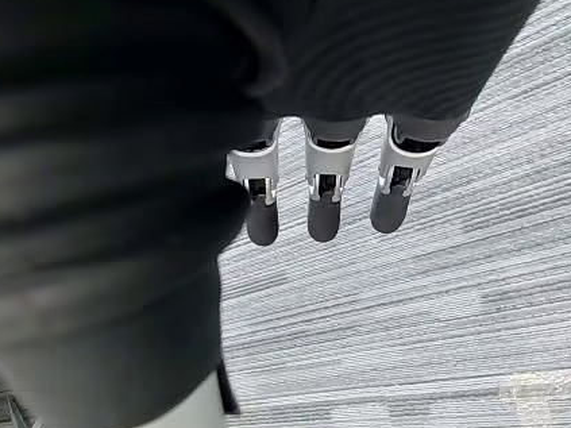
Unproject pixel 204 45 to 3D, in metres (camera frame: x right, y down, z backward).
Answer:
(-0.009, -0.019, -0.050)

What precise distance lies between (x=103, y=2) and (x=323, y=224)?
0.16 metres

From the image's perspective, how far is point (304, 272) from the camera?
2.306 feet

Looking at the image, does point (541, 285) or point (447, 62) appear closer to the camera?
point (447, 62)

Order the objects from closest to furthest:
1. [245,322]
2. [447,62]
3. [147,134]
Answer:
1. [147,134]
2. [447,62]
3. [245,322]

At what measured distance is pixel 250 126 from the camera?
6.0cm

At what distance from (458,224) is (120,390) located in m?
0.56

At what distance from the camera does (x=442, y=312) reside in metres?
0.56

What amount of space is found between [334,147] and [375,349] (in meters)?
0.55

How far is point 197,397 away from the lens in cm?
6.9

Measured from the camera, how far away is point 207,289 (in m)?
0.07

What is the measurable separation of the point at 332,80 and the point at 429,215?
546 millimetres

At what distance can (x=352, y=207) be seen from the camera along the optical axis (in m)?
0.65

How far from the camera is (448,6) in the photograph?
59 mm

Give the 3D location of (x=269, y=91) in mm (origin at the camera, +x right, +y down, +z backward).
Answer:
(-2, -19, -67)

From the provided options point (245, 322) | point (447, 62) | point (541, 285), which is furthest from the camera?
point (245, 322)

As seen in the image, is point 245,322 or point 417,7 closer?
point 417,7

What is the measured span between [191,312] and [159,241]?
16mm

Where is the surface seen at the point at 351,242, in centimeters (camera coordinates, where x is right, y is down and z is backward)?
(10.7, 4.7, -65.0)

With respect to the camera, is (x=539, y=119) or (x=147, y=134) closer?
(x=147, y=134)

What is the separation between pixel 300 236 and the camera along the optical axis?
70.9cm

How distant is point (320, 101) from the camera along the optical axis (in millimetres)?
79

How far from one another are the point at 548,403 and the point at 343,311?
1.006 ft
